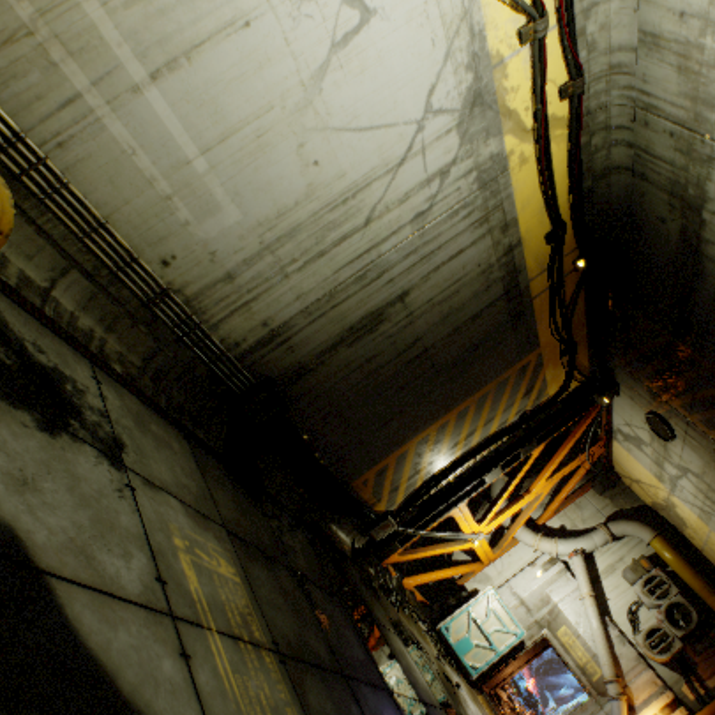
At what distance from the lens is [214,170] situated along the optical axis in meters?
6.08

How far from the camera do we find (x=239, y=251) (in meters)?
6.69

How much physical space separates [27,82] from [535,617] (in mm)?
15545

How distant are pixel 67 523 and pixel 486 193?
20.9 feet

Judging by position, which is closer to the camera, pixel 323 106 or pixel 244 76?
pixel 244 76

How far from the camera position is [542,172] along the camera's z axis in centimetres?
792

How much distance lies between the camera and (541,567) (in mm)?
15155

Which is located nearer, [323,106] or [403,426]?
[323,106]

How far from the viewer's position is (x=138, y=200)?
593 centimetres

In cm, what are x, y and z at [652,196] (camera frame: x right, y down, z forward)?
(435, -233, 816)

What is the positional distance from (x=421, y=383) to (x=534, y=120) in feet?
13.9

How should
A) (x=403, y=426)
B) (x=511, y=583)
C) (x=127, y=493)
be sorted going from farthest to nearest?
(x=511, y=583), (x=403, y=426), (x=127, y=493)

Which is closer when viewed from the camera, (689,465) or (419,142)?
(419,142)

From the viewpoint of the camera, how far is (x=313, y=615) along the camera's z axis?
649 centimetres

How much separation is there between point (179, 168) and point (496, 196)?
416cm

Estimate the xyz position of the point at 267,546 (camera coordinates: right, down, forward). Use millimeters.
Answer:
(-1060, 2309, 6784)

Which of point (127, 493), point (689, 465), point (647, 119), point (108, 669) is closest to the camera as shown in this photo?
point (108, 669)

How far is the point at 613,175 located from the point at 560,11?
2671mm

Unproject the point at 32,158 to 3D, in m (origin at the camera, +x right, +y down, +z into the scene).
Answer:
(-2.69, -1.63, 5.35)

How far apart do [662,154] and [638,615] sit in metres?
12.0

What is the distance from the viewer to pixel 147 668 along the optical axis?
3207mm

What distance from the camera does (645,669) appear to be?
1278 cm

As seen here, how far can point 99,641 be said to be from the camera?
9.96 ft
